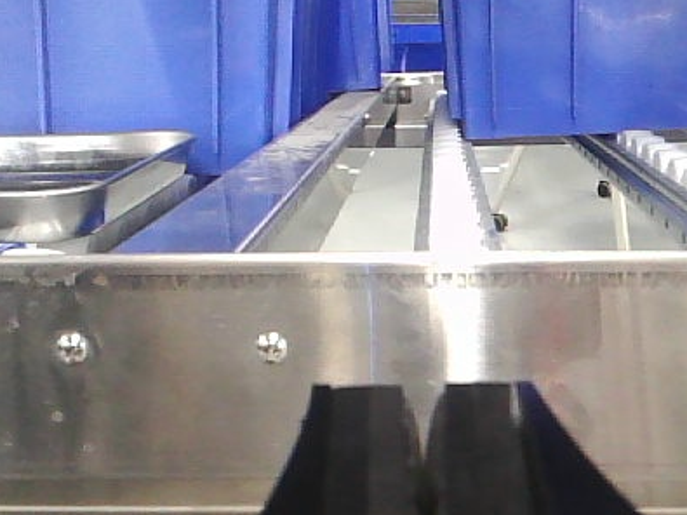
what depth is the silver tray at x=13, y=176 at I'd say 0.489 m.
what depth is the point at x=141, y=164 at I'd say 0.418 m.
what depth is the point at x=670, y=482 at I'd say 0.246 m.
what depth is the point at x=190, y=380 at I'd say 0.252 m.
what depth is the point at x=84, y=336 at I'd say 0.251 m.
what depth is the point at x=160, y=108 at I'd say 0.522 m.
